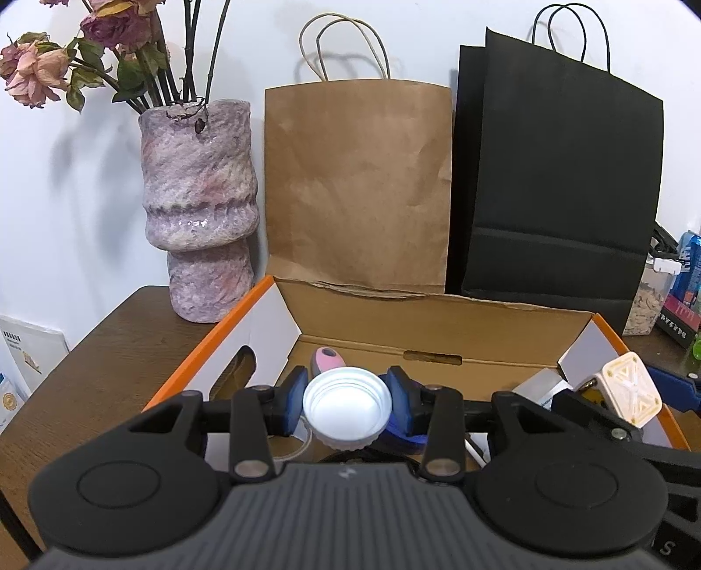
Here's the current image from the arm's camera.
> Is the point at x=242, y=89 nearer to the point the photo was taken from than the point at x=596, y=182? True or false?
False.
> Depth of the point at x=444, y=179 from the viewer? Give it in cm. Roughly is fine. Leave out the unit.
31
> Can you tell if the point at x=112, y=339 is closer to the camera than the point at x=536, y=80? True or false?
False.
